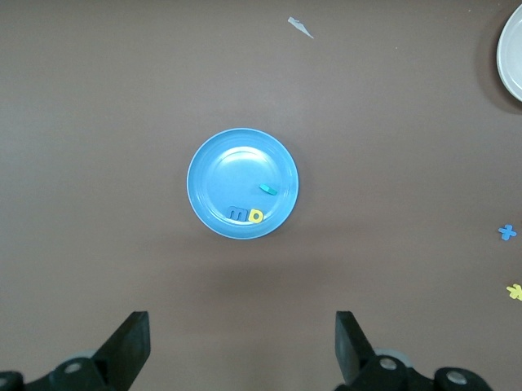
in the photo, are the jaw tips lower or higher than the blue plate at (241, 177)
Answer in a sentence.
In the photo, the jaw tips appear lower than the blue plate at (241, 177).

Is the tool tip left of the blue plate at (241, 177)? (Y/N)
N.

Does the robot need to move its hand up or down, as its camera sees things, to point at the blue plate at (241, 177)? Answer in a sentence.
Shift up, then it points at the blue plate at (241, 177).

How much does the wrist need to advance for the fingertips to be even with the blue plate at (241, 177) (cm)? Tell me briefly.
41.6 cm from the fingertips.

